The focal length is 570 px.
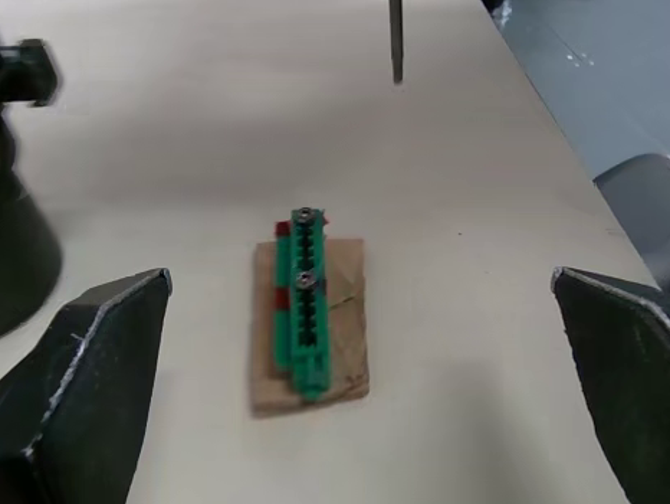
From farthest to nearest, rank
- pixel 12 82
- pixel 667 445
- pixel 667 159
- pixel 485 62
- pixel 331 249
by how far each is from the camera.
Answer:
pixel 667 159 > pixel 485 62 > pixel 331 249 > pixel 12 82 > pixel 667 445

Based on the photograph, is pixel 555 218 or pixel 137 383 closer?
pixel 137 383

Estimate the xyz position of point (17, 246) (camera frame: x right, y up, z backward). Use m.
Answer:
(-0.076, 0.001, -0.133)

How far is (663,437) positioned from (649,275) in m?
0.083

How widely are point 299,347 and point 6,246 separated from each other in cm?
7.3

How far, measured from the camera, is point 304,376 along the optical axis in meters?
0.123

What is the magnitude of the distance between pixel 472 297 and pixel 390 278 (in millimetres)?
21

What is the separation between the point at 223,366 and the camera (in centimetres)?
13.4

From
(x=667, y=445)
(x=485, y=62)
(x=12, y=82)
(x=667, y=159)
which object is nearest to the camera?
(x=667, y=445)

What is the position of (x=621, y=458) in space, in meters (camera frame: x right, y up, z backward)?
(0.041, -0.029, -0.081)

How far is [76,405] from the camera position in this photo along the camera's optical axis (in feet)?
0.207

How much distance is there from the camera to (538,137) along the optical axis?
184 mm

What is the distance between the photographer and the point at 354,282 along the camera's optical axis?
0.472ft

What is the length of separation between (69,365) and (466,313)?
0.098 m

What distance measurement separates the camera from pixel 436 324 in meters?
0.138

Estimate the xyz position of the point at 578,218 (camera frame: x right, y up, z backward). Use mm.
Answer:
(67, 10, -159)

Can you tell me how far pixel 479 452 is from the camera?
0.386 ft

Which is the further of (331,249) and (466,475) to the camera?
(331,249)

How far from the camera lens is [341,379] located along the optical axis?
127mm

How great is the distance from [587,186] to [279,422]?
0.366ft

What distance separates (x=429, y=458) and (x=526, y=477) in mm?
19

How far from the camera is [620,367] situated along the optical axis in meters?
0.081
